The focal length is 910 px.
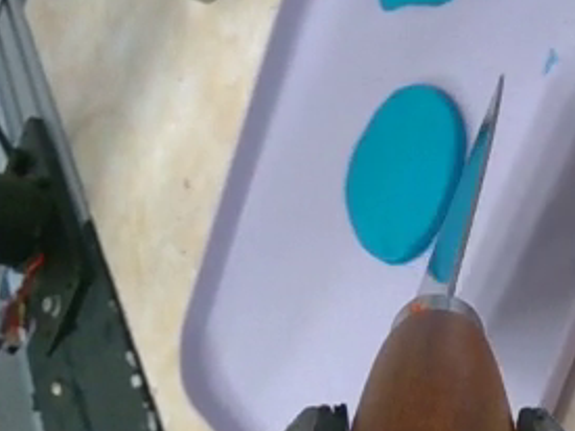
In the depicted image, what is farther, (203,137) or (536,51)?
(203,137)

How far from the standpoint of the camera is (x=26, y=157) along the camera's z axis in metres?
0.71

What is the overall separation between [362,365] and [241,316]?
9.6cm

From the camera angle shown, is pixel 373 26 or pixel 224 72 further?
pixel 224 72

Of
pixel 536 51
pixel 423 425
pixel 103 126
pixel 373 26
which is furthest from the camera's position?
pixel 103 126

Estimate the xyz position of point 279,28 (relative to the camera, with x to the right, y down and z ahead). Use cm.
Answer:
(-0.1, -8.1, 41.5)

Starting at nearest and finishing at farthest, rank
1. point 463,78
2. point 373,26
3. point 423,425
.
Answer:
point 423,425, point 463,78, point 373,26

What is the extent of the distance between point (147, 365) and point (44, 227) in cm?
18.5

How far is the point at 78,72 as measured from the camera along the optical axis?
683mm

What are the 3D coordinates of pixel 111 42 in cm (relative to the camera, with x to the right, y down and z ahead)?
(-11.0, -11.1, 63.6)

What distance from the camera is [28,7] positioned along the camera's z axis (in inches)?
32.78

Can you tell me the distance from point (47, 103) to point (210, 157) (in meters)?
0.30

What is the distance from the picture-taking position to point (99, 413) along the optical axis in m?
0.54

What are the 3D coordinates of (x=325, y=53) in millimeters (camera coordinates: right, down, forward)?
(18, -68, 394)

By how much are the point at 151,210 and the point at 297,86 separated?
15.8 cm

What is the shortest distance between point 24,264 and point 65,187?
6.0 cm

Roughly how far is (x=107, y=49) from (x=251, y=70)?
0.690 feet

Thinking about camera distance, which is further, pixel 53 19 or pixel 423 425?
pixel 53 19

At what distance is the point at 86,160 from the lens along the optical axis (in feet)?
2.11

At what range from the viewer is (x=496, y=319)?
27.8cm

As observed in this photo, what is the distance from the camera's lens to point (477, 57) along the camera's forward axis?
30.8 cm

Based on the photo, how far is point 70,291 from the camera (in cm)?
59.8

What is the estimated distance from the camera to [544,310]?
10.32 inches
